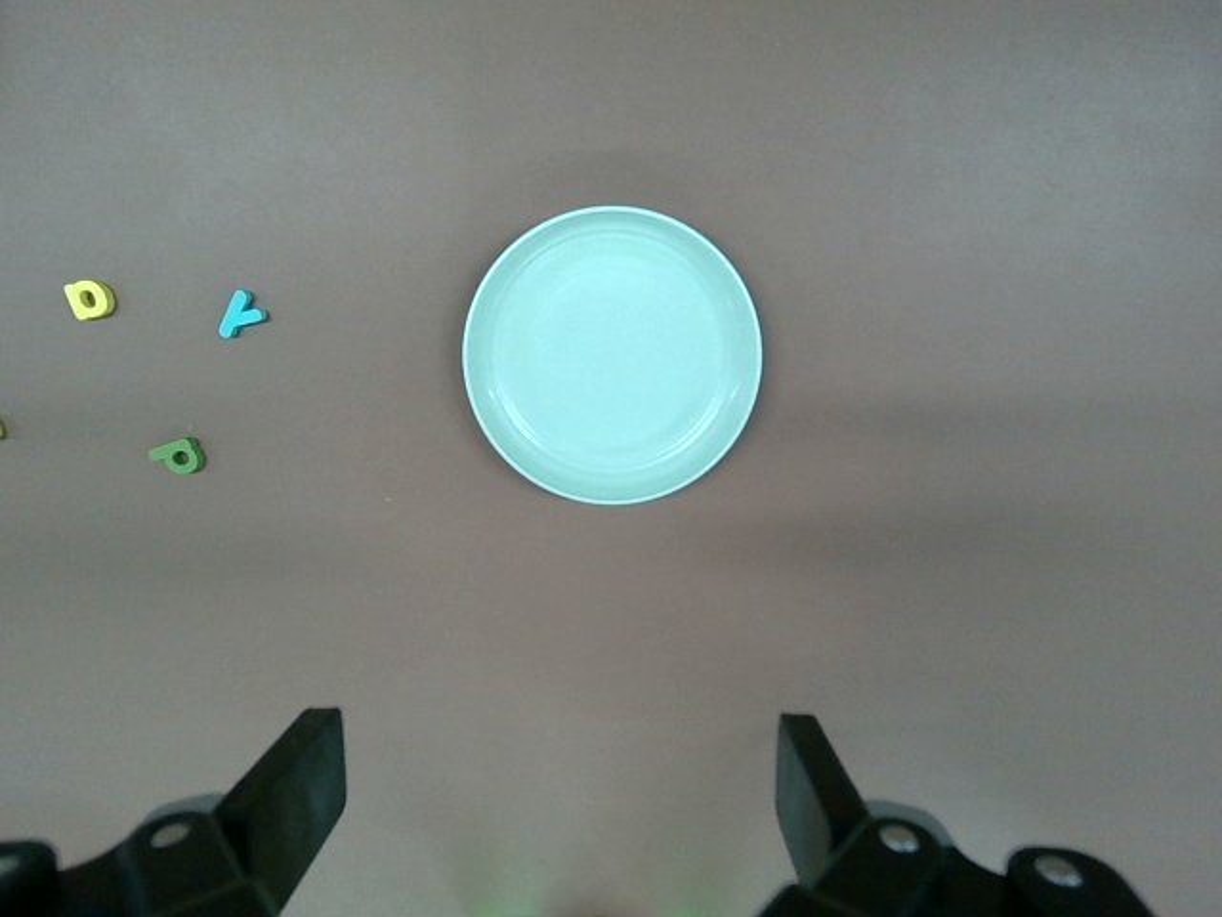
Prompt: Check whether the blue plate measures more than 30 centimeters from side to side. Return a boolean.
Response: False

